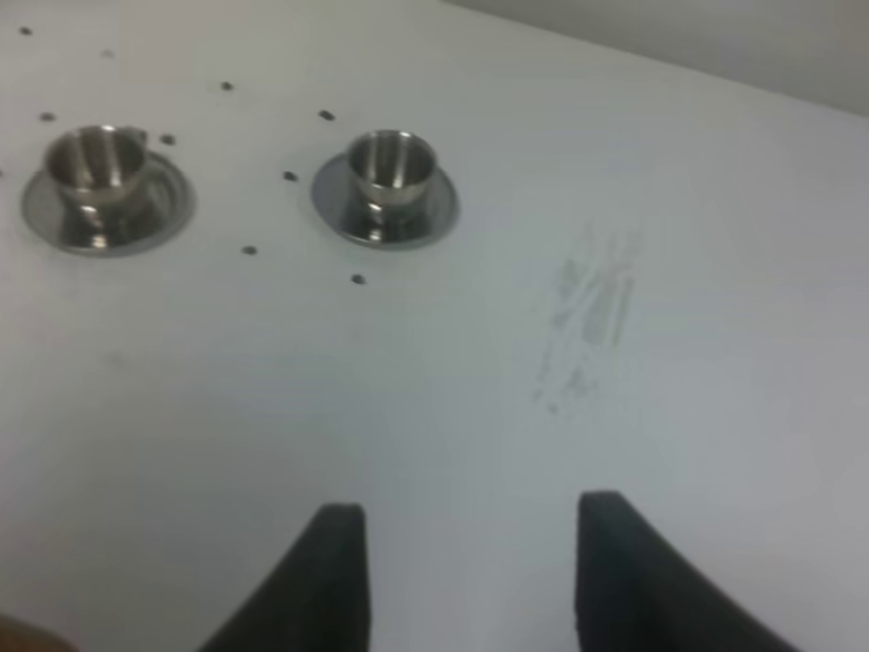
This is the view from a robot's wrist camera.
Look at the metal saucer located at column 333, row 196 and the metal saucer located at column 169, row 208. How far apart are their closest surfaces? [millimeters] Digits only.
73

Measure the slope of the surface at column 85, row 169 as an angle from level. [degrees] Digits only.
38

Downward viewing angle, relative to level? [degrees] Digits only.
48

